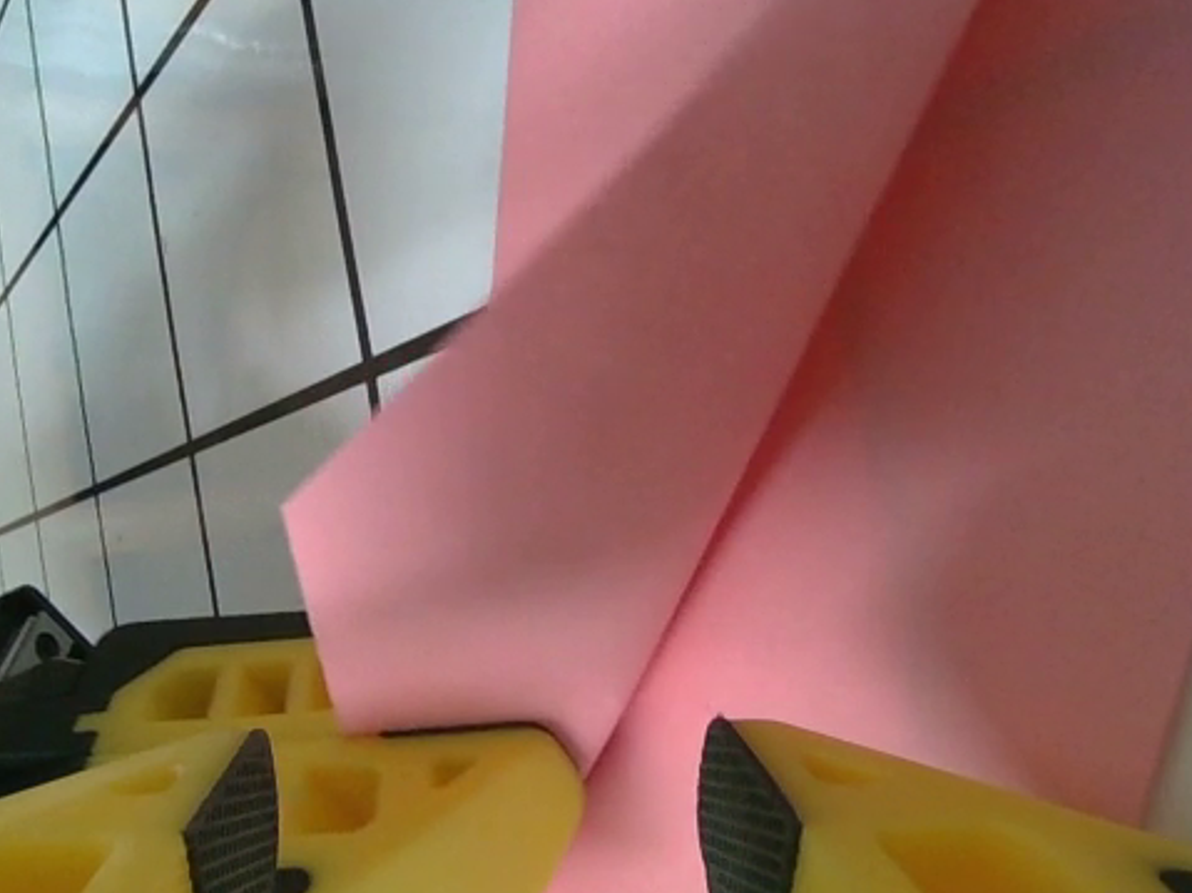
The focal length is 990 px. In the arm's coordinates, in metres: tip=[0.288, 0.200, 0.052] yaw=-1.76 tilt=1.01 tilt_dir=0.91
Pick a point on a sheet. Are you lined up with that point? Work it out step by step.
Sheet: at (867, 379)
Going straight down, the gripper lands at: (770, 684)
Gap right in the image: about 0.013 m
Gap up in the image: about 0.036 m
Image right, in the arm's axes = (cos(yaw), sin(yaw)) = (cos(-1.76), sin(-1.76)) = (-0.188, -0.982)
Image up, in the arm's axes = (-sin(yaw), cos(yaw)) = (0.982, -0.188)
Move = gap right * image right + gap up * image up = 0.013 * (-0.188, -0.982) + 0.036 * (0.982, -0.188) = (0.033, -0.020) m
Goal = tip + move = (0.288, 0.200) + (0.033, -0.020) = (0.321, 0.180) m
Length of the move = sqrt(0.033^2 + (-0.020)^2) = 0.039 m
Lined up (within 0.02 m)? 0.039 >= 0.02, so no
